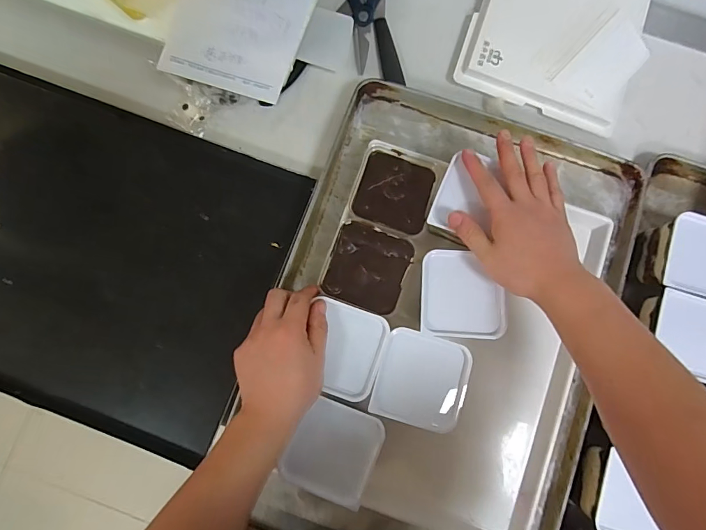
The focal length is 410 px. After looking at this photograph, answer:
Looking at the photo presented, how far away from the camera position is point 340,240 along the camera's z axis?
0.46 metres

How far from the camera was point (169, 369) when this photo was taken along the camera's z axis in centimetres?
52.8

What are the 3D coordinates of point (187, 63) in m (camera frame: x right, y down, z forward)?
(-0.171, -0.209, 0.420)

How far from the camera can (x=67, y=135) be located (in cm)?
58.4

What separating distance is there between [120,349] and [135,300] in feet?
0.21

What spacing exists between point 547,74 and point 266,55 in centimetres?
38.8

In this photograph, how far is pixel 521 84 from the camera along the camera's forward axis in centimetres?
56.1

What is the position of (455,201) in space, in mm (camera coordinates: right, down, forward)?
(115, -72, 458)

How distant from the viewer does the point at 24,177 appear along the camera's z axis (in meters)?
0.58

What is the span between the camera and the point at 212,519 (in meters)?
0.32

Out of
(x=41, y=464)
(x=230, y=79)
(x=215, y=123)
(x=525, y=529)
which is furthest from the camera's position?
(x=41, y=464)

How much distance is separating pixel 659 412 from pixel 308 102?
0.53 metres

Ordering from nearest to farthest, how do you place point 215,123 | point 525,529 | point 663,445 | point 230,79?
point 663,445 < point 230,79 < point 525,529 < point 215,123

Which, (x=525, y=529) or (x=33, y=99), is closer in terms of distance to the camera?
(x=525, y=529)

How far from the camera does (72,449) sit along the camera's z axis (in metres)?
1.48

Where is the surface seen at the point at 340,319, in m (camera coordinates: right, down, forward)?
(-0.014, 0.059, 0.443)

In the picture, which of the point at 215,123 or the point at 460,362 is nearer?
the point at 460,362

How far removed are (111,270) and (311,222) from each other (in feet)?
0.91

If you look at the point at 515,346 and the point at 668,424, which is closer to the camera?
the point at 668,424

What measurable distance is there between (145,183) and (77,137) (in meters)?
0.13

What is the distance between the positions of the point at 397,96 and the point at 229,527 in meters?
0.52

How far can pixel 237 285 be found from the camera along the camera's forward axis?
1.829 feet

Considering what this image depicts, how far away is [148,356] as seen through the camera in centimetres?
52.3
